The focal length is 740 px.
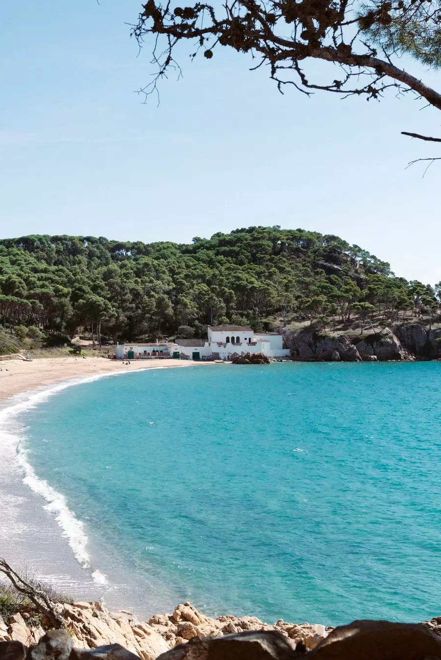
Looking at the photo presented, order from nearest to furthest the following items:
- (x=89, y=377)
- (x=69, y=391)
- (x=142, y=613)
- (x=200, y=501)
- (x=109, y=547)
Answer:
(x=142, y=613) → (x=109, y=547) → (x=200, y=501) → (x=69, y=391) → (x=89, y=377)

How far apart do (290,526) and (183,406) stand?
3073cm

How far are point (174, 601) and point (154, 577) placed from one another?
4.32 feet

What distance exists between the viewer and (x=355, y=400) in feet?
197

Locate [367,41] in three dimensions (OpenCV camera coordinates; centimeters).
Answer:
(114, -225, 572)

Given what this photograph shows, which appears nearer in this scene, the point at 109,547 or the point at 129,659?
the point at 129,659

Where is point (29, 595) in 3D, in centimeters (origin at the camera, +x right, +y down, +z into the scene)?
(-148, 204, 579)

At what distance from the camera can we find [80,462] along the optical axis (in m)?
25.8

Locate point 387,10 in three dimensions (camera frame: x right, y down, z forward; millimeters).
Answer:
(1159, -2230, 5124)

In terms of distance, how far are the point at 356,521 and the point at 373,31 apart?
16.5 meters

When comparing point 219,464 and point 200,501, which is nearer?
point 200,501

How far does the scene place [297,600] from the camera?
1329 centimetres

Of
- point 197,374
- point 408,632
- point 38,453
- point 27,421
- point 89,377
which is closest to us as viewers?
point 408,632

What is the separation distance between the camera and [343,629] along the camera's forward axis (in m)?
3.30

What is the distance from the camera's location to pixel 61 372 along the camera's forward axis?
2540 inches

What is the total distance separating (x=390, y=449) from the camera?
117ft

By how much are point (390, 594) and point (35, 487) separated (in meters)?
10.4

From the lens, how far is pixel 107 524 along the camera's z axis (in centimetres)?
1760

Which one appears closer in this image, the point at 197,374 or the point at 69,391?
the point at 69,391

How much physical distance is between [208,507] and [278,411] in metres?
29.5

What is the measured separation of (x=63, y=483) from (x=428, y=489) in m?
12.2

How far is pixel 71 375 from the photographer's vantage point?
62669 millimetres

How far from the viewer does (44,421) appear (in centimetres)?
3520
